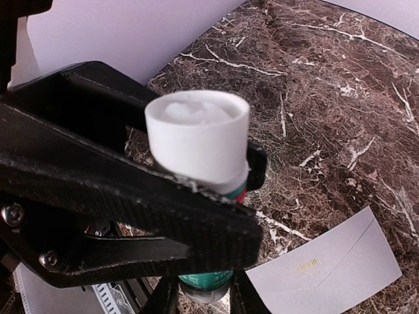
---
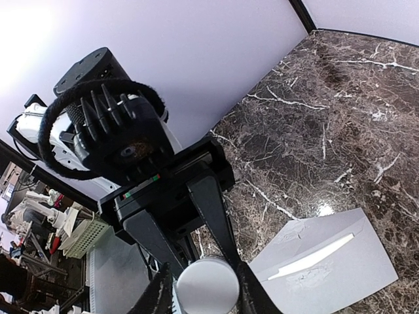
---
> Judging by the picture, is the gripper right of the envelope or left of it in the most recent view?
left
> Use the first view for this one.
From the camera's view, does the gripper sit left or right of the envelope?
left
